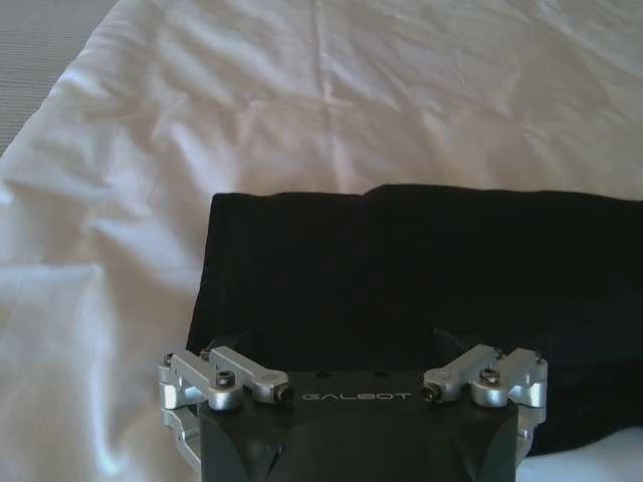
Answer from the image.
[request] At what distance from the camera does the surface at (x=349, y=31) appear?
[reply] approx. 489 millimetres
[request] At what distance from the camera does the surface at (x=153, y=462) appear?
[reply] approx. 190 millimetres
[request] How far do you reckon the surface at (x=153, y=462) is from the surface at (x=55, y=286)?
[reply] approx. 134 millimetres
